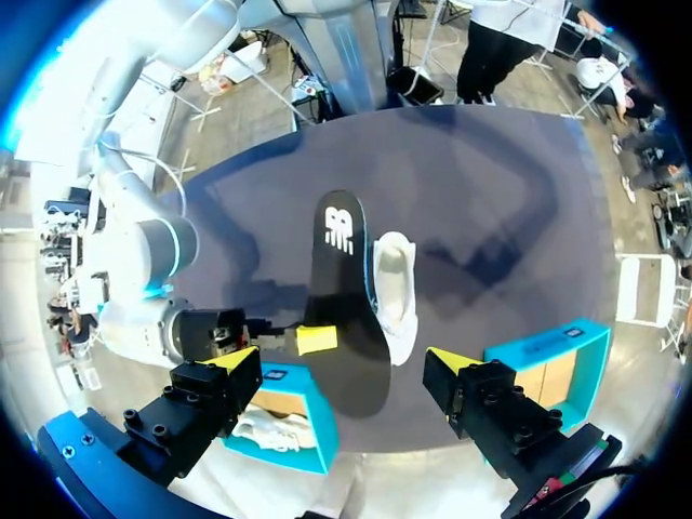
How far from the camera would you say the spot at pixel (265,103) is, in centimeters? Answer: 144 cm
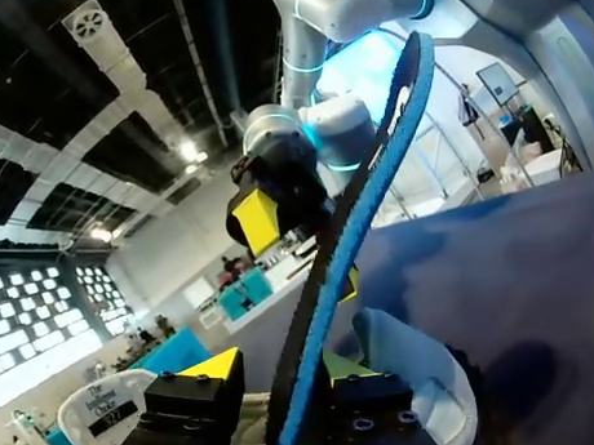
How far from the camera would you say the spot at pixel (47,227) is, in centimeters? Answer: 518 cm
